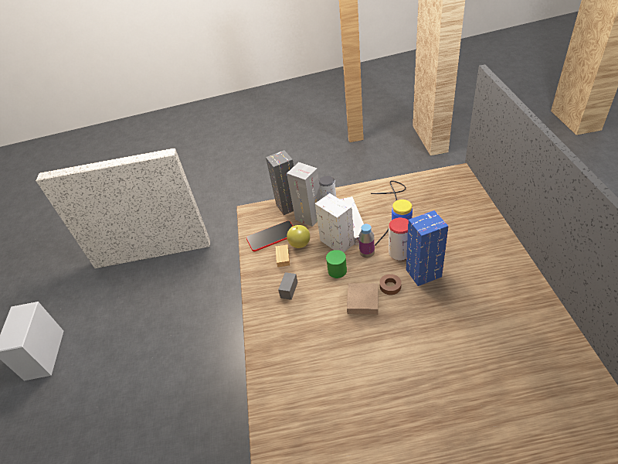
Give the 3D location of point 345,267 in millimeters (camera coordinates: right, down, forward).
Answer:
(109, 107, 1374)

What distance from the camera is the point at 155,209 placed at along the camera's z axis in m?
2.498

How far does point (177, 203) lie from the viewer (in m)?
2.491

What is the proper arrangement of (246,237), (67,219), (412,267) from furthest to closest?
(67,219)
(246,237)
(412,267)

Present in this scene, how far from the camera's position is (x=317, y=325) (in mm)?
1271

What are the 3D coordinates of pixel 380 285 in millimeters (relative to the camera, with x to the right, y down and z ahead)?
(204, 153, 1321)

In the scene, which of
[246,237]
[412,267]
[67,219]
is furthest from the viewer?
[67,219]

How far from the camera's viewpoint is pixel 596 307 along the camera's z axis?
1084 millimetres

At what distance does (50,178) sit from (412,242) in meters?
1.875

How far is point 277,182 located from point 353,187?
12.17 inches

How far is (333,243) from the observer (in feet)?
4.738

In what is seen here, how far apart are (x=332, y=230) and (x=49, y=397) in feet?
5.500

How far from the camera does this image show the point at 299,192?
1470 mm

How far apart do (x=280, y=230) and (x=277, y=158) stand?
9.34 inches

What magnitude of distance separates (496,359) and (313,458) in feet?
1.649

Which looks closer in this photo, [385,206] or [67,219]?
[385,206]

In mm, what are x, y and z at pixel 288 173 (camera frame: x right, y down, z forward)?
(-64, -182, 1443)

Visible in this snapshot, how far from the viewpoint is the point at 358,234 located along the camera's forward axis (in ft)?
4.764

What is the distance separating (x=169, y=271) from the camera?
8.674 feet

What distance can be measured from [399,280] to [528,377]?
0.401m

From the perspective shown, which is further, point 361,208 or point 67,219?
point 67,219

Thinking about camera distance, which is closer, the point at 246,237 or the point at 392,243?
the point at 392,243

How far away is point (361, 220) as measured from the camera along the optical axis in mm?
1495
